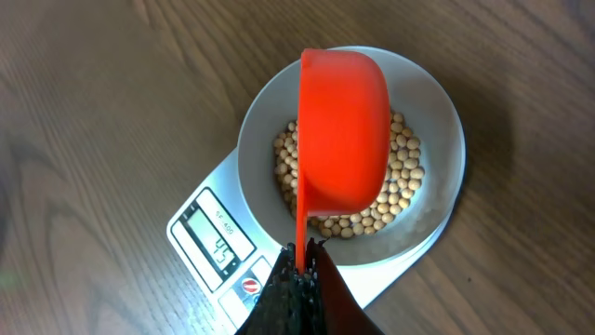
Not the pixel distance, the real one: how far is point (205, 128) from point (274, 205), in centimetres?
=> Approximately 13.6 cm.
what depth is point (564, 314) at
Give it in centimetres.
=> The depth is 18.8 cm.
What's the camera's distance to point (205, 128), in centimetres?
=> Roughly 28.5 cm from the viewpoint.
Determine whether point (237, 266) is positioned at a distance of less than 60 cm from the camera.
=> Yes.
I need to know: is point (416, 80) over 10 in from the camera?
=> No.
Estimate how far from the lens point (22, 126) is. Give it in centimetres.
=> Roughly 35.8 cm.
